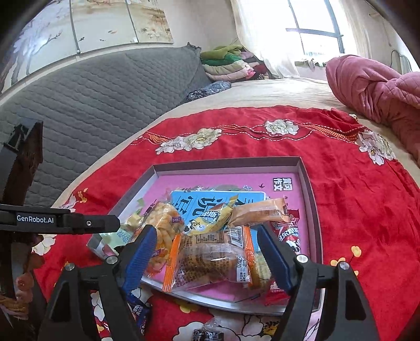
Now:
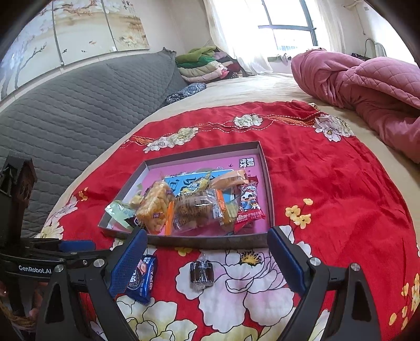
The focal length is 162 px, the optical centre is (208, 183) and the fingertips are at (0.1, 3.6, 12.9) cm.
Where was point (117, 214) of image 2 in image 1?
[109, 236]
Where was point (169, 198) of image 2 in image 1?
[176, 228]
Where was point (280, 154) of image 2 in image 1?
[324, 178]
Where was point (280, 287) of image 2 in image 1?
out of view
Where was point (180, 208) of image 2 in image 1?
[187, 260]
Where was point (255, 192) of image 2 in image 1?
[298, 240]
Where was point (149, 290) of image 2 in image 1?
out of view
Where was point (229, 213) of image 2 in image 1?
[259, 270]
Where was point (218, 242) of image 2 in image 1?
[237, 309]
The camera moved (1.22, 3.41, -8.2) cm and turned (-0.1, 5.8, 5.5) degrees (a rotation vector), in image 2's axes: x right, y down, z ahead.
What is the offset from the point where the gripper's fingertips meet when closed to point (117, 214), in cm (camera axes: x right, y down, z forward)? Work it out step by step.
In image 1: (109, 236)
Lens distortion: too large to triangulate
Depth ~ 26.5 cm
Right of the camera ~ -17.0 cm
Down from the camera ~ 5.8 cm
From the fingertips = (right, down, depth) - fingertips = (-17.0, 5.8, 26.5) - (0.1, 3.6, 12.9) = (-17.1, 2.2, 13.6) cm
Between the fingers? no
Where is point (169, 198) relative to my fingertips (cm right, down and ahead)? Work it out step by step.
In image 1: (176, 228)
Lens distortion: small
With the camera's turn undone = (176, 228) rotated by (0.1, -5.8, -5.5) degrees = (163, 233)
Shift in y = 233 - 198 = 35 px
Pixels from centre = 233 - 183 = 50 px
Depth = (focal length * move down - pixels from centre * move ahead) / shift = (162 * 3.41 - 50 * (-8.2)) / 35 = (552.42 - (-410)) / 35 = 962.42 / 35 = 27.5 cm
Right of the camera = (x - centre x) * depth / focal length = (169 - 208) * 27.5 / 162 = -6.6 cm
Down from the camera = (y - centre y) * depth / focal length = (198 - 183) * 27.5 / 162 = 2.5 cm
From the fingertips = (right, down, depth) - fingertips = (-6.6, 2.5, 27.5) - (0.1, 3.6, 12.9) = (-6.7, -1.1, 14.6) cm
Between the fingers? no
